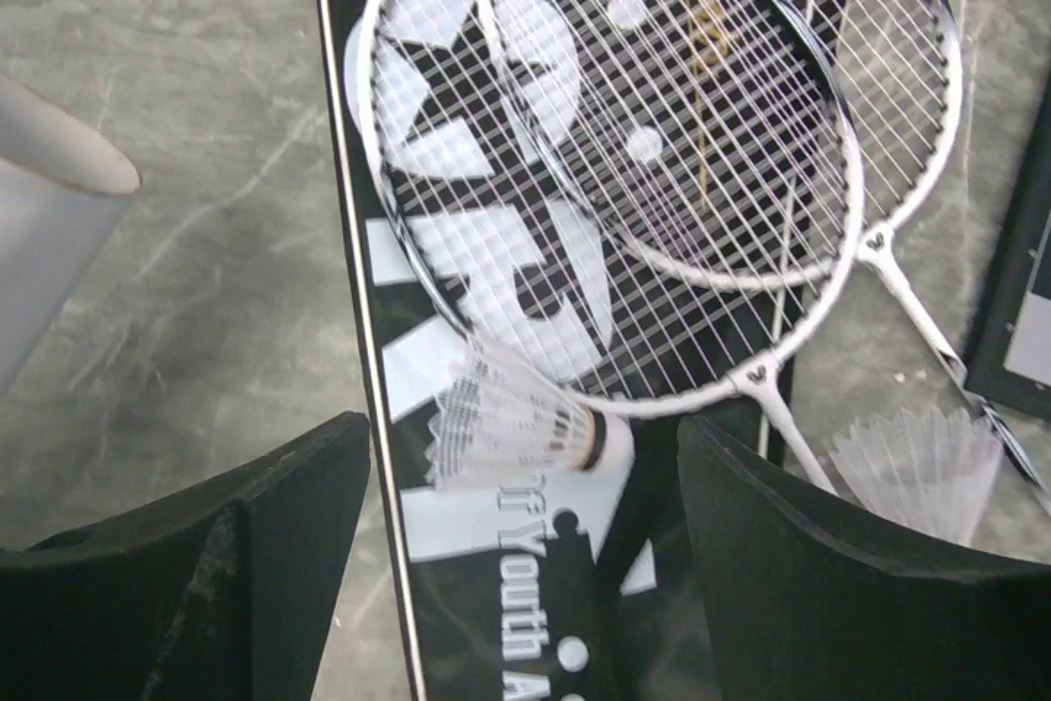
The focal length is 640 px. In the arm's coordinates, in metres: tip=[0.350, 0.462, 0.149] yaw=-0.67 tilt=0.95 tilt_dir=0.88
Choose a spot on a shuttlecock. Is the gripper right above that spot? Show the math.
Shuttlecock: pixel (917, 463)
Going straight down, the gripper lands at: (526, 414)
Gap right in the picture ~ 0.171 m
Gap up in the picture ~ -0.023 m
Picture right, in the arm's axes = (cos(yaw), sin(yaw)) = (cos(-0.67), sin(-0.67)) = (0.784, -0.621)
Picture up, in the arm's axes = (-sin(yaw), cos(yaw)) = (0.621, 0.784)
Move = gap right * picture right + gap up * picture up = 0.171 * (0.784, -0.621) + (-0.023) * (0.621, 0.784) = (0.120, -0.124) m
New position = tip + move = (0.350, 0.462) + (0.120, -0.124) = (0.470, 0.338) m
Distance to move = sqrt(0.120**2 + (-0.124)**2) = 0.173 m
Lined up (within 0.02 m)? 0.173 >= 0.02, so no
